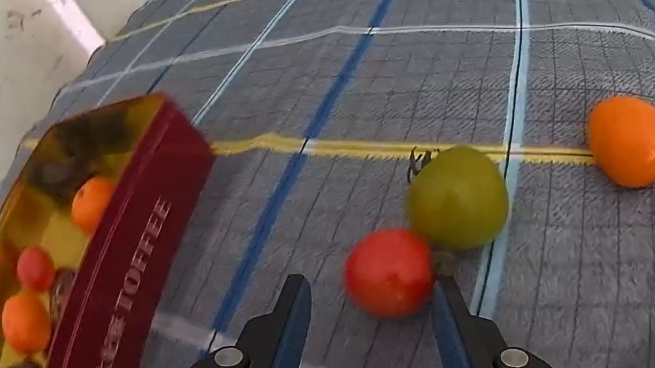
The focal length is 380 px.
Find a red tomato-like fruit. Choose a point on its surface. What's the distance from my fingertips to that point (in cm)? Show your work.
Where the fingertips would meet: pixel (371, 291), depth: about 12.9 cm
Red tomato-like fruit: pixel (388, 268), depth: about 11.9 cm
Forward = object depth - fingertip depth = 11.9 - 12.9 = -1.0 cm
Right of the fingertips: about 0.6 cm
Down from the fingertips: about -1.0 cm
Straight-line distance = sqrt(forward^2 + right^2 + down^2) = sqrt((-1.0)^2 + 0.6^2 + (-1.0)^2) = 1.5 cm
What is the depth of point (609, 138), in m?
0.126
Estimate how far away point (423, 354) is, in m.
0.124
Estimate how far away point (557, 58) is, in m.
0.189
